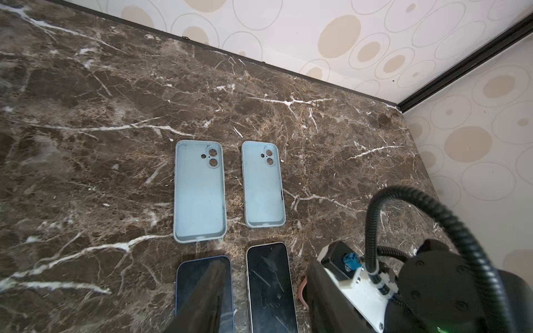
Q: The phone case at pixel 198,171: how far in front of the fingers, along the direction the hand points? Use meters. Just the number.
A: 0.210
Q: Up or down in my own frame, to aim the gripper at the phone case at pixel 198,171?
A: down
